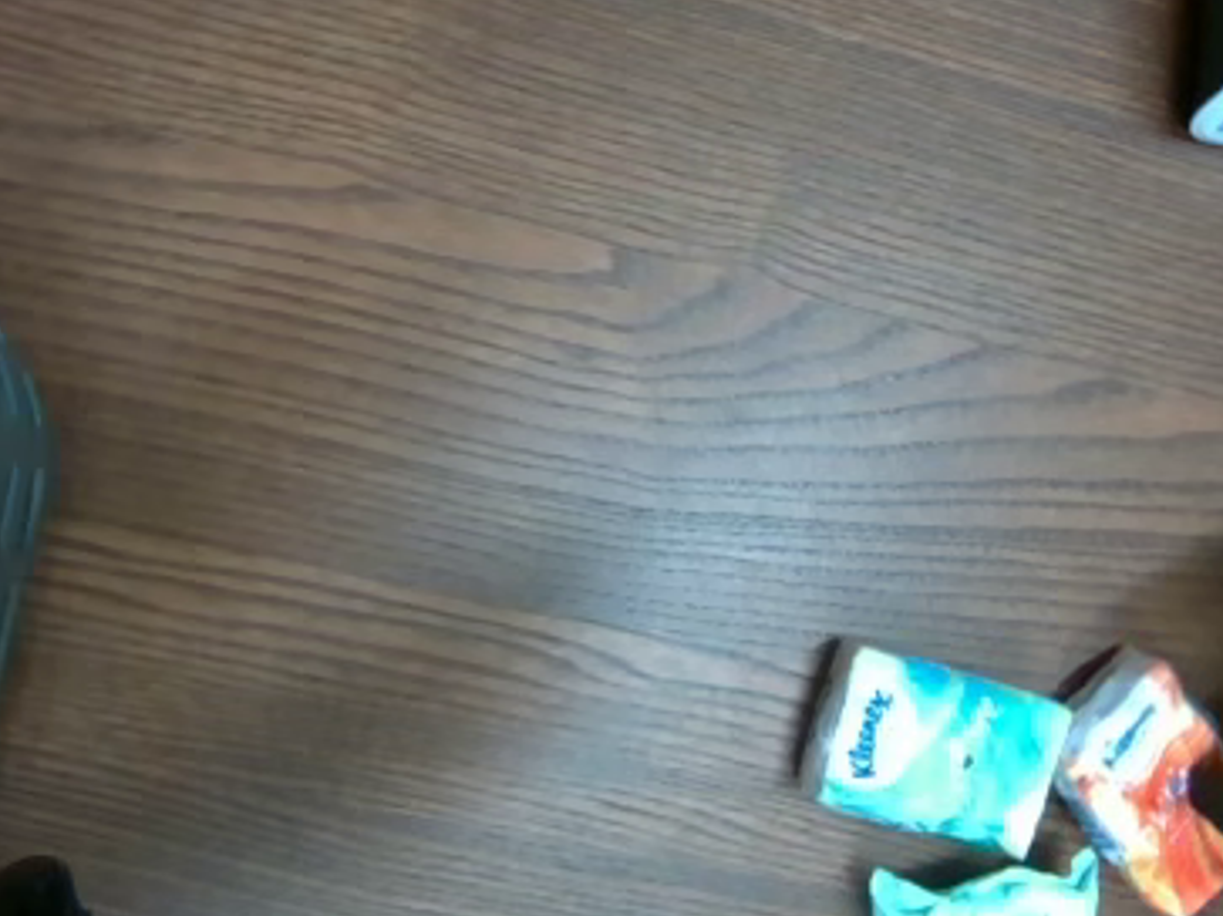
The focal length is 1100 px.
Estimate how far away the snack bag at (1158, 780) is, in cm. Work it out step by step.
Actual size: about 5.2 cm
Opposite edges: (1090, 832), (1214, 739)
Apparent size = sqrt((1214 - 1090)^2 + (832 - 739)^2) = 155 px
Distance from the camera = focal length * actual size / apparent size = 1100 * 5.2 / 155 = 36.9 cm
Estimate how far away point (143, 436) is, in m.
0.338
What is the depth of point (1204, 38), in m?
0.375
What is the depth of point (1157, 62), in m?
0.386
